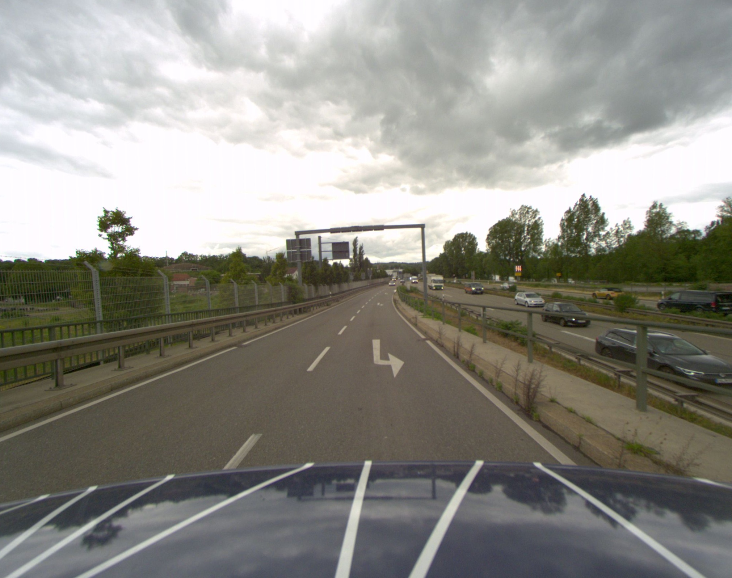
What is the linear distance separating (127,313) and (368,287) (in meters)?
68.6

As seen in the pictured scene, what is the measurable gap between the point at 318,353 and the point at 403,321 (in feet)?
29.7

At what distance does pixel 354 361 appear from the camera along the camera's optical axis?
824 centimetres

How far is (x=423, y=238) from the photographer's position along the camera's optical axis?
28.8m

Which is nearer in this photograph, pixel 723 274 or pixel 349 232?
pixel 349 232

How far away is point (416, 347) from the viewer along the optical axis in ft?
32.3

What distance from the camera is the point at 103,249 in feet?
33.3

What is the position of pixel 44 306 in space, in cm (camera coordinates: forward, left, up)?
(627, 608, -34)

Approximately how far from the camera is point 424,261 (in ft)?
94.9

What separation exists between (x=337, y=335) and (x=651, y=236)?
64.7 m

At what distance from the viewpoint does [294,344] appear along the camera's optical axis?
11355mm

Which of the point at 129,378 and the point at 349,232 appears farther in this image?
the point at 349,232

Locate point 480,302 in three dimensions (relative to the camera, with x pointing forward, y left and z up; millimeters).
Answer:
(39712, -13839, -1629)

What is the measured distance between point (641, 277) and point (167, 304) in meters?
81.8

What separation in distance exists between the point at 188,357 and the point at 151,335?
144cm

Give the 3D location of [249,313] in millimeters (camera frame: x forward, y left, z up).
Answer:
(15735, 5561, -1179)

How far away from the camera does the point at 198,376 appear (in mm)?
7255

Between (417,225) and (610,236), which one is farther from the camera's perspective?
(610,236)

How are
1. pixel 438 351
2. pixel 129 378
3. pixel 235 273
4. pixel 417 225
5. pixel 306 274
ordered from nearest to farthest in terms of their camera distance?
pixel 129 378 → pixel 438 351 → pixel 235 273 → pixel 417 225 → pixel 306 274

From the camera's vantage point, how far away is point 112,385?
20.2 feet

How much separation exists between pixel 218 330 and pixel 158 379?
18.9ft

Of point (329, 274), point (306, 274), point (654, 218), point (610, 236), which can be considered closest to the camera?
point (306, 274)

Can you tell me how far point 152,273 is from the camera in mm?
10725
